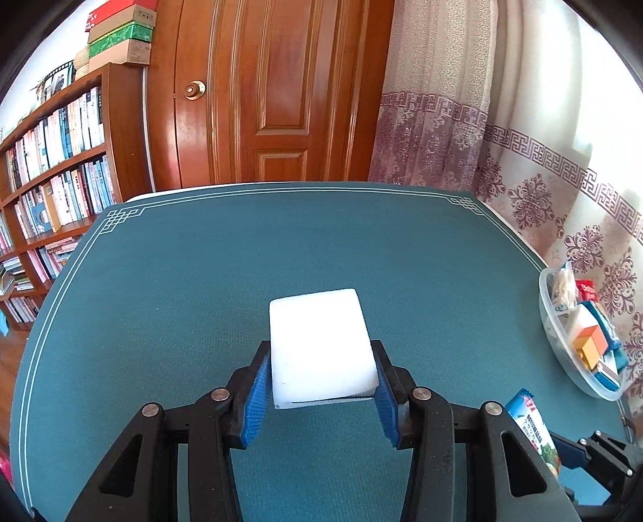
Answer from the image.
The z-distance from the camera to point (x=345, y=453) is 129 millimetres.
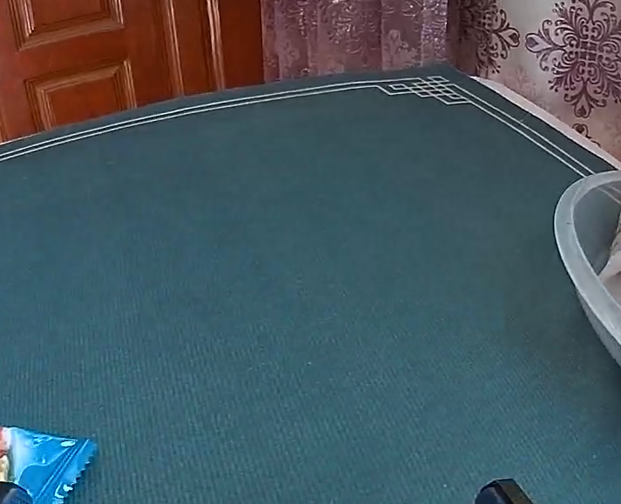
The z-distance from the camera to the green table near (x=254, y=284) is 263 millimetres.
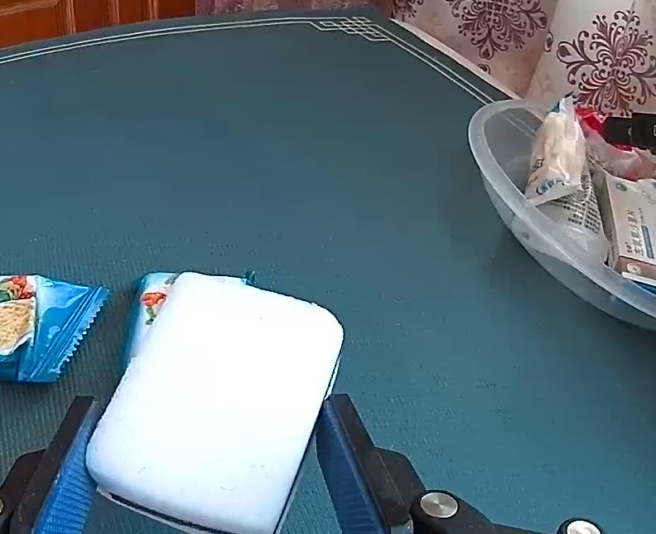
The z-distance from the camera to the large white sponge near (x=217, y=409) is 104 millimetres.
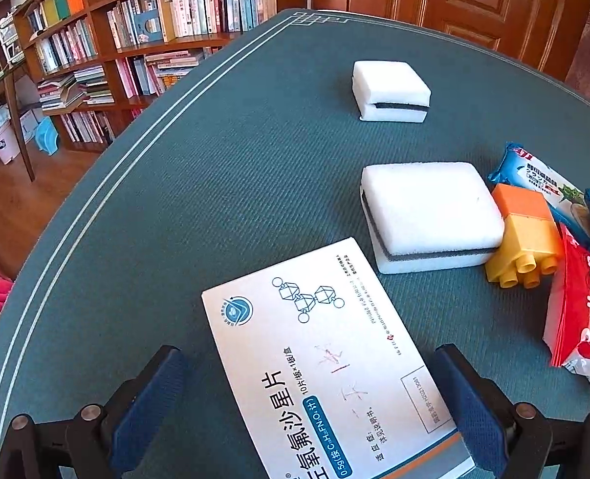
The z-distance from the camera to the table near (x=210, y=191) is 165 millimetres.
